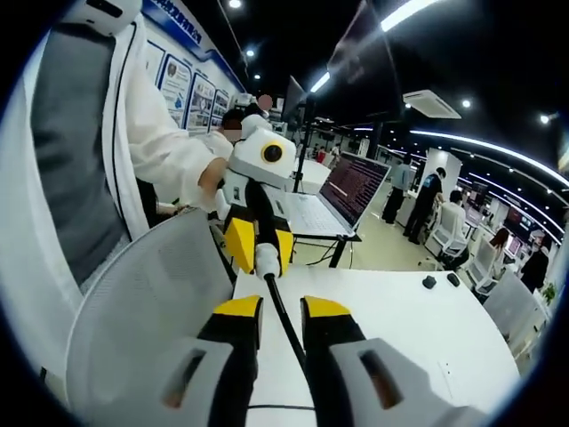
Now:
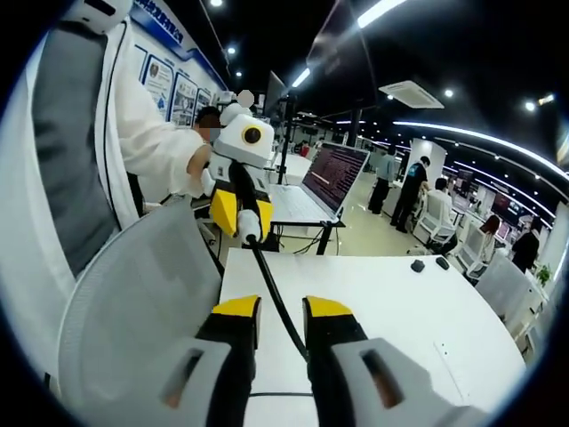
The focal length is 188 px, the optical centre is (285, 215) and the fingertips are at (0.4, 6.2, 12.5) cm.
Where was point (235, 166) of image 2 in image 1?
[252, 186]
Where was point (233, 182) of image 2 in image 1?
[250, 207]
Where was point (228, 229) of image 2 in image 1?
[245, 264]
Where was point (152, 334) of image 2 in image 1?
[158, 342]
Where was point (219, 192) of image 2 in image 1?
[234, 221]
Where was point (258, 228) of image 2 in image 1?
[277, 264]
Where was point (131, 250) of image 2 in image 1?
[140, 261]
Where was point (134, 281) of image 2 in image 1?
[143, 292]
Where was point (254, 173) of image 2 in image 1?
[273, 194]
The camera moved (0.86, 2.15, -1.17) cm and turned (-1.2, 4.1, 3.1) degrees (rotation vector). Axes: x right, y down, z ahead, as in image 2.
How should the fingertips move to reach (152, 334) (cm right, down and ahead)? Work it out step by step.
Match in image 1: (158, 342)
Lens distortion: too large to triangulate
Depth ≈ 18.9 cm
Right of the camera ≈ -20.4 cm
Down from the camera ≈ 18.4 cm
Offset = (right, down, depth) − fingertips = (-20.4, 18.4, 18.9) − (0.4, 6.2, 12.5) = (-20.8, 12.2, 6.4) cm
Between the fingers? no
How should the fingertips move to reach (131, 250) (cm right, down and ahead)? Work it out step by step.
Match in image 1: (140, 261)
Lens distortion: too large to triangulate
Depth ≈ 20.7 cm
Right of the camera ≈ -23.1 cm
Down from the camera ≈ 5.2 cm
Offset = (right, down, depth) − fingertips = (-23.1, 5.2, 20.7) − (0.4, 6.2, 12.5) = (-23.5, -1.0, 8.2) cm
Between the fingers? no
